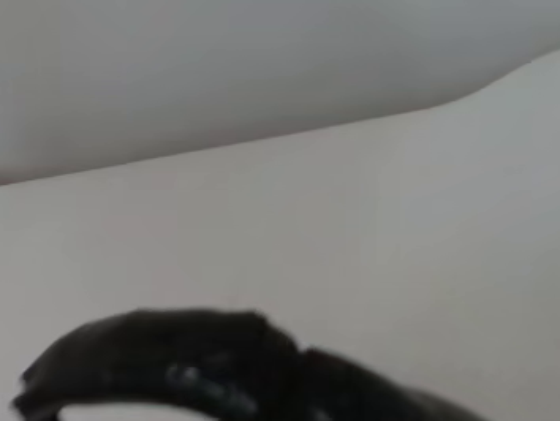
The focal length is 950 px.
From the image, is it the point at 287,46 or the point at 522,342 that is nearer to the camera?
the point at 522,342

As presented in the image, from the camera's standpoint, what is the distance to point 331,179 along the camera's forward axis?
46.5cm

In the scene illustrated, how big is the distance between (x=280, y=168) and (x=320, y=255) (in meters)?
0.076

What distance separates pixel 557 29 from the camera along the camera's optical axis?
18.01 inches

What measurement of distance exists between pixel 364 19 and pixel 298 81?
59mm

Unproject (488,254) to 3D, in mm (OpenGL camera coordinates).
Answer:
(82, -17, -384)

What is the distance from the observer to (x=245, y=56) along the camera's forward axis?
523 millimetres

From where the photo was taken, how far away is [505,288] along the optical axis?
14.45 inches

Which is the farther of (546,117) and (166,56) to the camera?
(166,56)

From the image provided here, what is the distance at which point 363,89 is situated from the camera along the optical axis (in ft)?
1.696

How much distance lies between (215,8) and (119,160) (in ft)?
0.516

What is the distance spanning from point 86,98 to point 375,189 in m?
0.225

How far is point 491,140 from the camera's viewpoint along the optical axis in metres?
0.431

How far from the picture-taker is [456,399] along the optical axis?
34.2cm

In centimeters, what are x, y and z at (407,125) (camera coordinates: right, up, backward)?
(6.1, 4.1, -46.7)

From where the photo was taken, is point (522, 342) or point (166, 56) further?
point (166, 56)

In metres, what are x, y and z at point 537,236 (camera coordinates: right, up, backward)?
(0.100, -0.010, -0.379)

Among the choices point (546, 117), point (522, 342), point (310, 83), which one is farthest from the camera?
point (310, 83)

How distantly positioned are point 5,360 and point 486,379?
25.8 cm

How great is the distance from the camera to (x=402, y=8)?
47.1 cm

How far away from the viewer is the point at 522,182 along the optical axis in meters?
0.403

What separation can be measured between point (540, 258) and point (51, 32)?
0.319 meters

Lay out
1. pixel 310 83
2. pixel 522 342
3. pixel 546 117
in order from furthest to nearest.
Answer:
pixel 310 83 → pixel 546 117 → pixel 522 342
